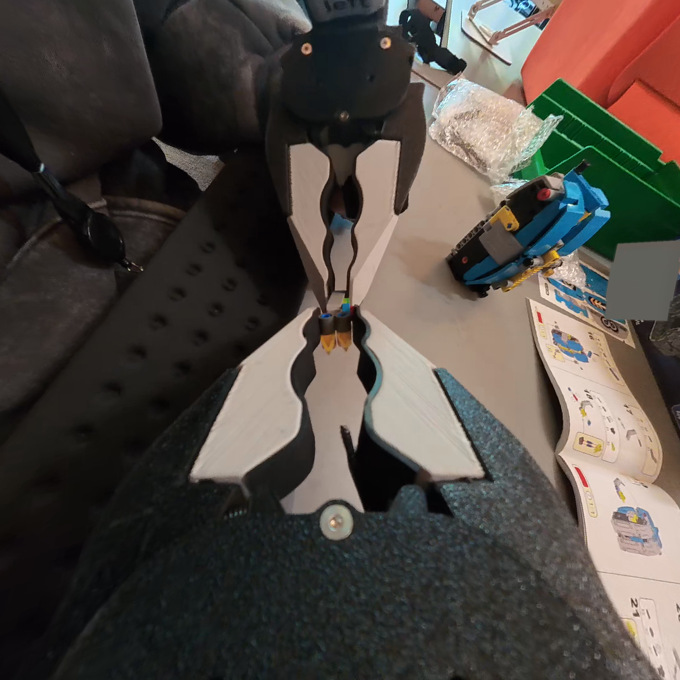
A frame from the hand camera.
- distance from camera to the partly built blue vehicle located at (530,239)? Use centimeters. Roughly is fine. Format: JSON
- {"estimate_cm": 24}
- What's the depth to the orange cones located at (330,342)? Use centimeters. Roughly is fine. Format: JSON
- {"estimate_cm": 13}
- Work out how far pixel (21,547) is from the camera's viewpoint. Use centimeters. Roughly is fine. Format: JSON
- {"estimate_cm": 11}
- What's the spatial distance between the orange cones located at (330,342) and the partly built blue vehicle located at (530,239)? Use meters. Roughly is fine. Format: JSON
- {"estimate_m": 0.22}
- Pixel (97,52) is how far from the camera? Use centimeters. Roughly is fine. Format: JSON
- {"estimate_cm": 17}
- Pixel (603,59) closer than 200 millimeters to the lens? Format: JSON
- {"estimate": false}
